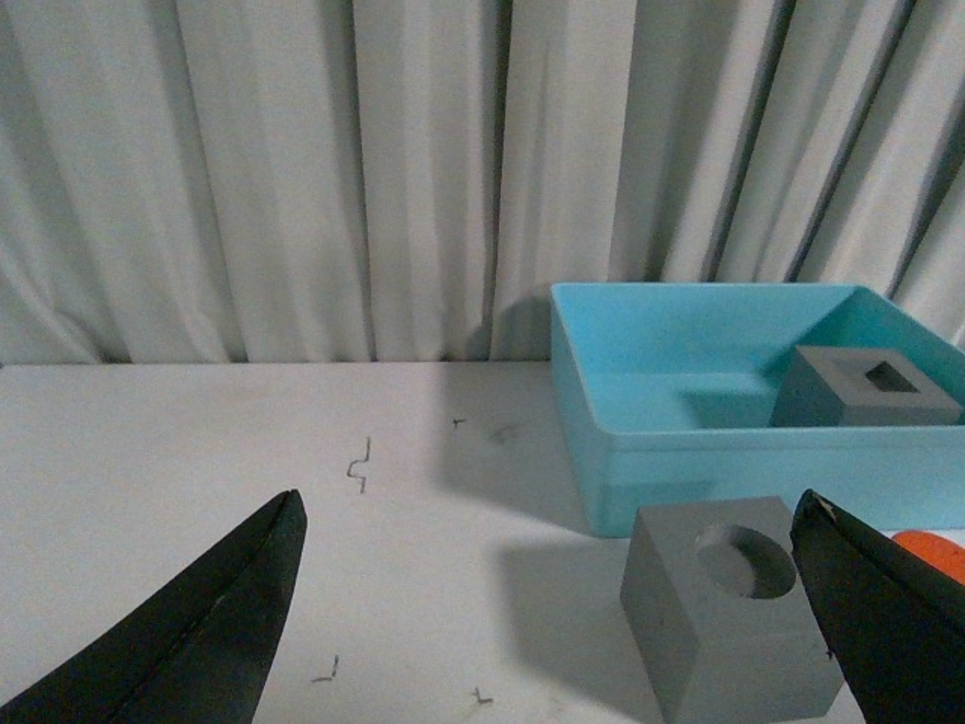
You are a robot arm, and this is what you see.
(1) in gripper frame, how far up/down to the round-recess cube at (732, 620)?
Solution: 0.173 m down
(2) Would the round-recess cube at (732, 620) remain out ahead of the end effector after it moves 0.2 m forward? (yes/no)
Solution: no
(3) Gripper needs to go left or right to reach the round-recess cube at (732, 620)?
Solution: right
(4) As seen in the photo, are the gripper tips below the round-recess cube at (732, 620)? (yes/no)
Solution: no
